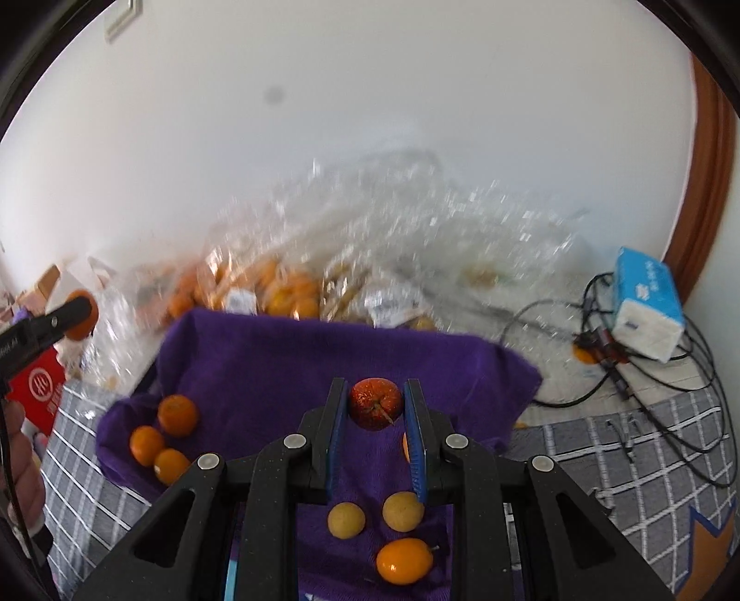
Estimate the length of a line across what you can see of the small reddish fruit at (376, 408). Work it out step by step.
Physical span ≈ 2.1 cm
Edge pixels: (376, 377), (376, 430)
Span in the image = 430 - 377 = 53 px
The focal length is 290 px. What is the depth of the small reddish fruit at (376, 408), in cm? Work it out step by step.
Distance = focal length · physical span / span in the image = 290 · 2.1 / 53 = 11.5 cm
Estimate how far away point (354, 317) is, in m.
0.26
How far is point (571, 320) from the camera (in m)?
0.26
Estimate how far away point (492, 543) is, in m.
0.04
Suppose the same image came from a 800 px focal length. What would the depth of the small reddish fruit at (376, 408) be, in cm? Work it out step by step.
Distance = focal length · physical span / span in the image = 800 · 2.1 / 53 = 31.7 cm
